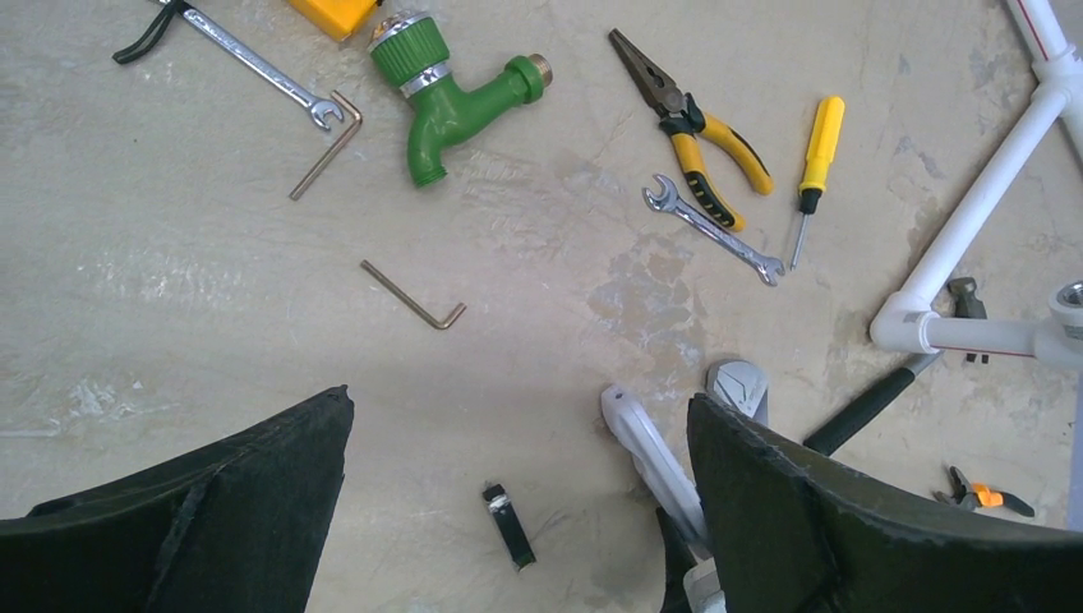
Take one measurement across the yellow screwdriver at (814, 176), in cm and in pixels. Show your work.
Physical span ~ 14.2 cm
Endpoints: (790, 269), (835, 96)
Span in the image = sqrt((835 - 790)**2 + (269 - 96)**2) = 179 px
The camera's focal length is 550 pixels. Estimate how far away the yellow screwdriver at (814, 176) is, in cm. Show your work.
Distance = focal length * physical span / span in the image = 550 * 14.2 / 179 = 43.6 cm
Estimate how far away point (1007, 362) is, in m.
0.549
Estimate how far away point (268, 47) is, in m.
0.285
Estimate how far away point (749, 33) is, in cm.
41.4
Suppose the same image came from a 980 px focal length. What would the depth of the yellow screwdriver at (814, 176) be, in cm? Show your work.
Distance = focal length * physical span / span in the image = 980 * 14.2 / 179 = 77.7 cm
